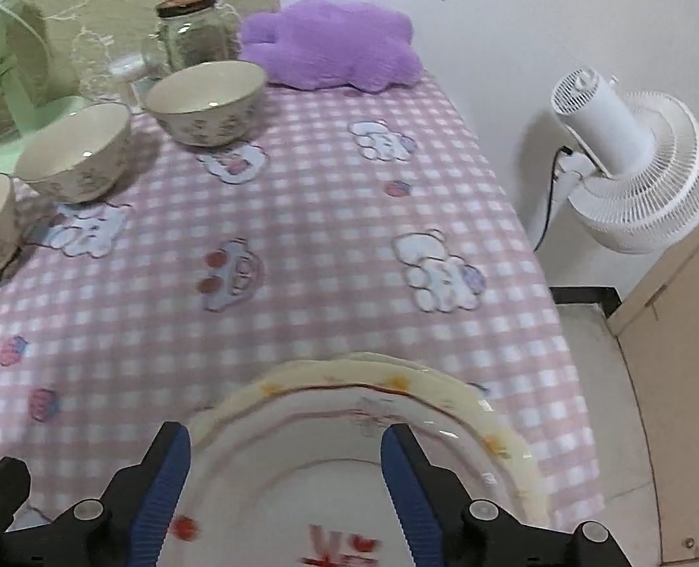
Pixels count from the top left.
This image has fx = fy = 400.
depth reading for the surface at (286, 407) (inches) = 7.3
the surface at (327, 411) distance to camera (inches) = 7.5
farther from viewpoint the surface at (331, 181) vs the surface at (442, 307) = surface at (331, 181)
farther from camera (the surface at (329, 28) vs the surface at (110, 465)) = surface at (329, 28)
